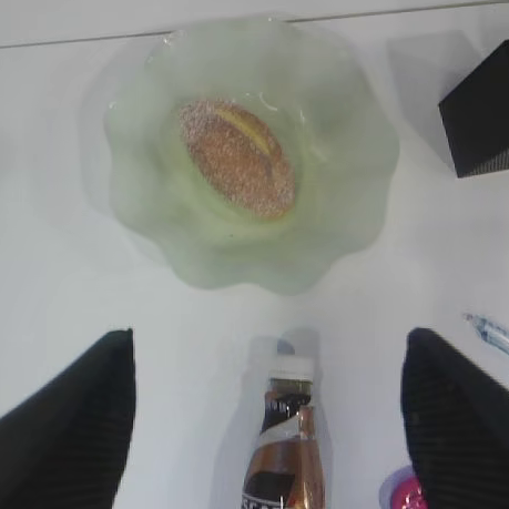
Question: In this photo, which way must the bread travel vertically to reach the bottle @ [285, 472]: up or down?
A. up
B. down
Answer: B

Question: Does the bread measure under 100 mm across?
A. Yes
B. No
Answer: A

